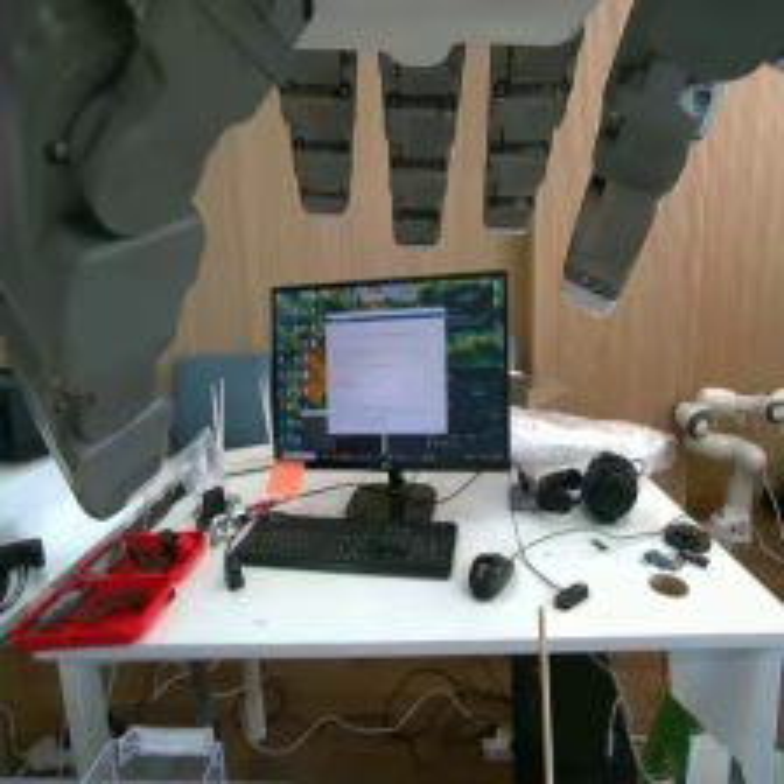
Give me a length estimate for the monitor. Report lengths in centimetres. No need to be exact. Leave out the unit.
52

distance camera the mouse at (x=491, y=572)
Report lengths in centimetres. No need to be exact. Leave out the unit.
81

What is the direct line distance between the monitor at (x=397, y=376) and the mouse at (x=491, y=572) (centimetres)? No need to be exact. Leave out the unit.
39

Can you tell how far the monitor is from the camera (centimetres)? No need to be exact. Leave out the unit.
106

